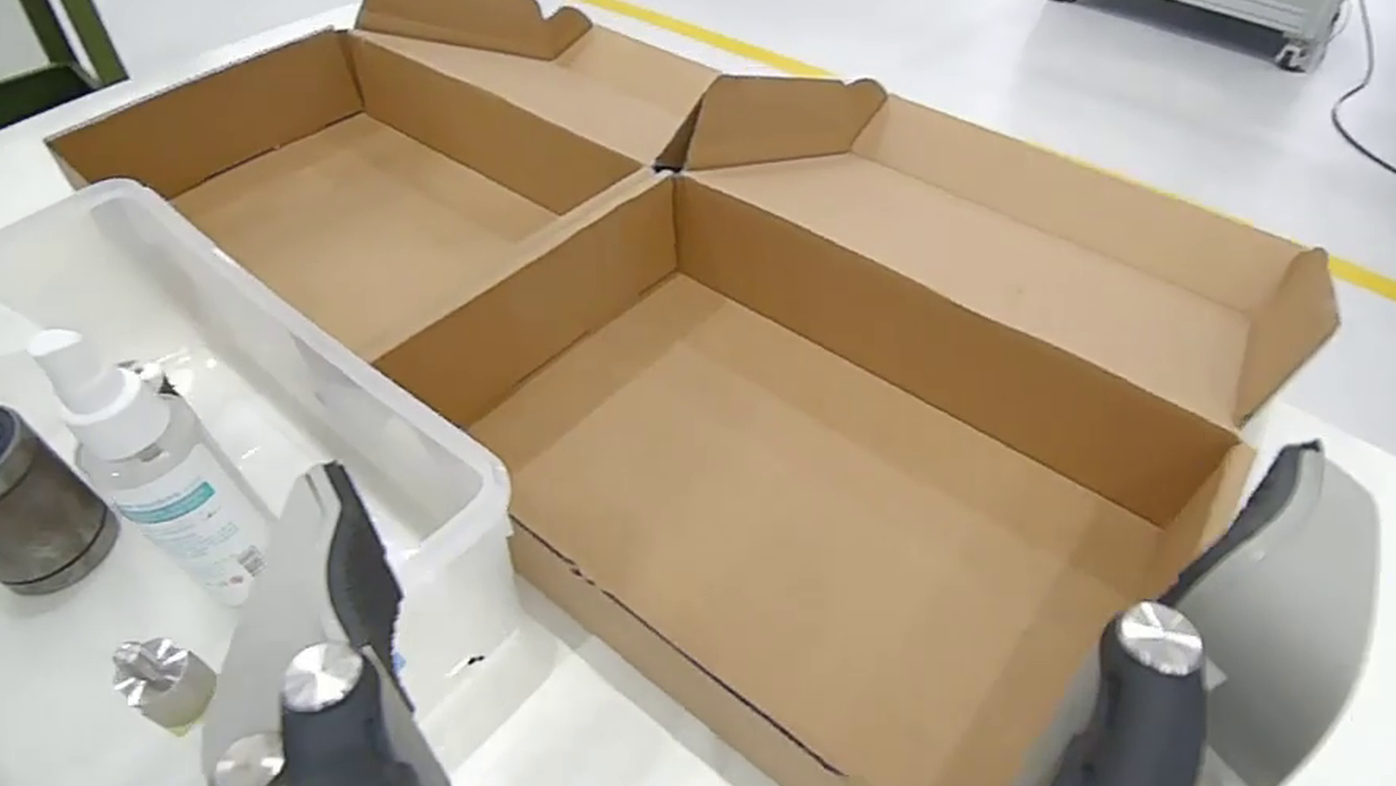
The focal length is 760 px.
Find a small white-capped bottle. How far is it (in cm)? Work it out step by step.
Position in the image: (147, 454)
Endpoints: (108, 500), (195, 412)
Span in pixels = √((195 - 108)² + (500 - 412)²) = 124 px
Real span ≈ 4.0 cm
Depth = focal length · real span / span in pixels = 760 · 4.0 / 124 = 24.5 cm
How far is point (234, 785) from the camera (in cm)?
7.7
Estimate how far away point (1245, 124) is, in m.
1.97
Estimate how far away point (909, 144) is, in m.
0.57
